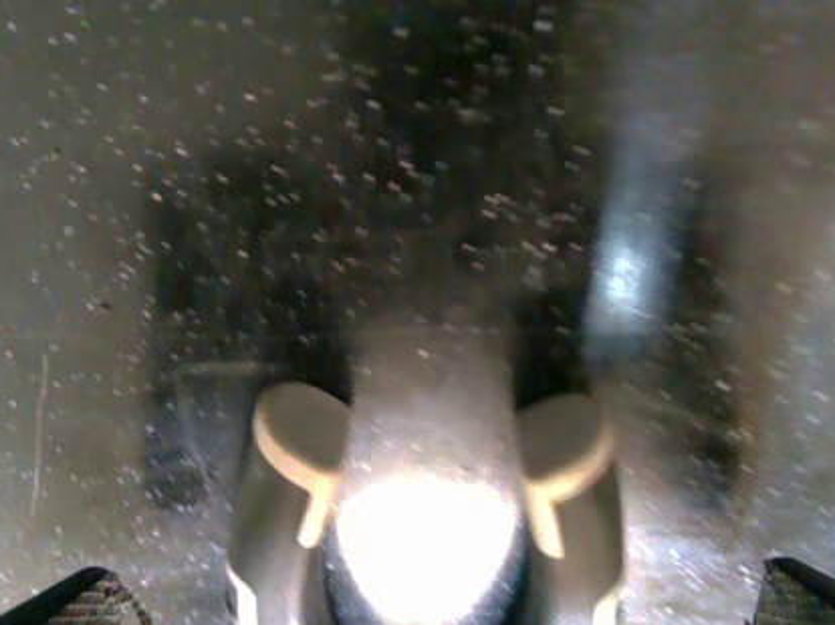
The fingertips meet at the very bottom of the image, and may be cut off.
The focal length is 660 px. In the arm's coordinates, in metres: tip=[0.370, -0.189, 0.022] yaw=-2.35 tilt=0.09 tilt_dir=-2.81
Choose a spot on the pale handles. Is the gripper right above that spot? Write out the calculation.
Pale handles: pixel (569, 448)
Spot straight below the gripper: (422, 557)
Gap right in the picture ≈ 0.019 m
Gap up in the picture ≈ 0.027 m
Picture right, in the arm's axes = (cos(yaw), sin(yaw)) = (cos(-2.35), sin(-2.35)) = (-0.703, -0.711)
Picture up, in the arm's axes = (-sin(yaw), cos(yaw)) = (0.711, -0.703)
Move = gap right · picture right + gap up · picture up = 0.019 · (-0.703, -0.711) + 0.027 · (0.711, -0.703) = (0.006, -0.032) m
Target = tip + move = (0.370, -0.189) + (0.006, -0.032) = (0.376, -0.221) m
Distance to move = √(0.006² + (-0.032)²) = 0.033 m
Lined up (within 0.02 m)? 0.033 ≥ 0.02, so no
